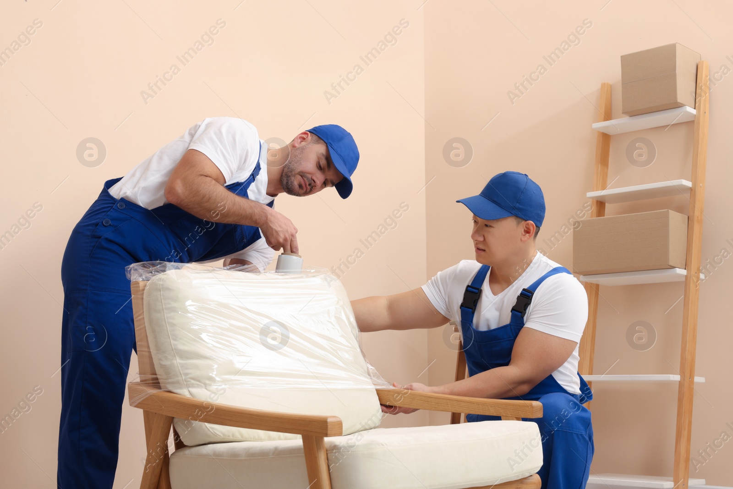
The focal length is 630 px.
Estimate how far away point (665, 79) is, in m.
2.34
